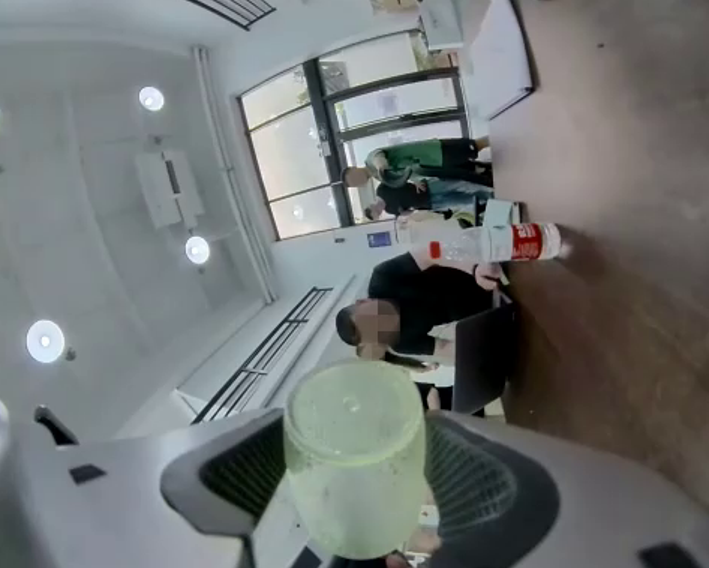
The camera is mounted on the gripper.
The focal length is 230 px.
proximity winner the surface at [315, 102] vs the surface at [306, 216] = surface at [315, 102]
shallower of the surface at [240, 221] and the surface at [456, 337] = surface at [456, 337]
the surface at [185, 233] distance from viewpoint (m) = 3.86
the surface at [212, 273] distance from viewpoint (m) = 4.54
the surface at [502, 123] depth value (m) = 0.43
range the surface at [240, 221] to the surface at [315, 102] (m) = 2.73
